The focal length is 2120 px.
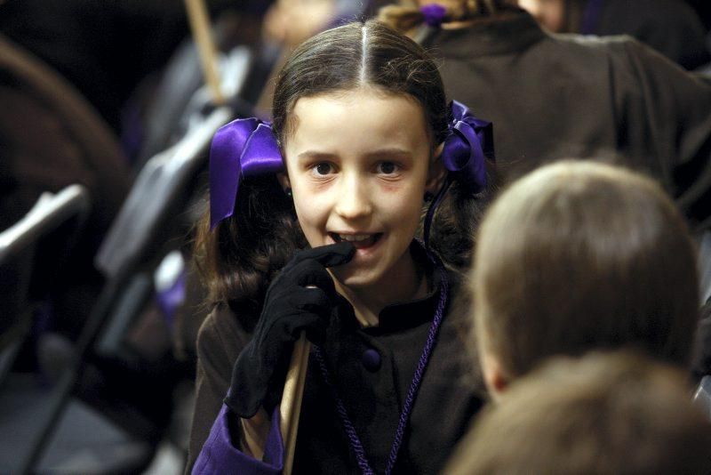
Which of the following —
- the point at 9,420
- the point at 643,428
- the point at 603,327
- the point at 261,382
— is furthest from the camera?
the point at 9,420

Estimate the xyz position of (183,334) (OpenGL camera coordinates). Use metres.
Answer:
(-0.38, -0.21, -4.68)

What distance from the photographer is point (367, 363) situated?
8.83 feet

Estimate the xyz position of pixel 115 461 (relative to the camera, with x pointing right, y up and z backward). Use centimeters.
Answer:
(-53, -50, -472)

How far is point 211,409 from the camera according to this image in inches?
110

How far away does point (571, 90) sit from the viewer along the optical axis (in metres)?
3.98

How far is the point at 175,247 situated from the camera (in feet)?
17.7

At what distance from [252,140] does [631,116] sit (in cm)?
151

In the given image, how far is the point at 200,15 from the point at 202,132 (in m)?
0.99

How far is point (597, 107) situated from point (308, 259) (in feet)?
5.23

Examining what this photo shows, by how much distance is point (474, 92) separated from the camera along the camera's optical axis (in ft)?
12.9

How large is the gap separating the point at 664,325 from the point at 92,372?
3.52 metres

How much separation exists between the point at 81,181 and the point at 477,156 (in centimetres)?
328

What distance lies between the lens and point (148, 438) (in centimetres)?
500

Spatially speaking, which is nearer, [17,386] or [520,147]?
[520,147]

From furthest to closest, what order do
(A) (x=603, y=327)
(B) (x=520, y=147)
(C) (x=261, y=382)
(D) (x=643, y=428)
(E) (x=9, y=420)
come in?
(E) (x=9, y=420)
(B) (x=520, y=147)
(C) (x=261, y=382)
(A) (x=603, y=327)
(D) (x=643, y=428)

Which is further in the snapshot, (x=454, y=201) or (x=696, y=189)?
(x=696, y=189)

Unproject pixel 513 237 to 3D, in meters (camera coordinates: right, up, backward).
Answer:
(0.14, 0.00, -1.88)

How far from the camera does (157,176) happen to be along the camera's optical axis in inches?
197

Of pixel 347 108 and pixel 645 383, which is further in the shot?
pixel 347 108

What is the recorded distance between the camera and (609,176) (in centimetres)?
192

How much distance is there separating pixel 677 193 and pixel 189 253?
4.03 feet

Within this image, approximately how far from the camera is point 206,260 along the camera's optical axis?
2.84 meters
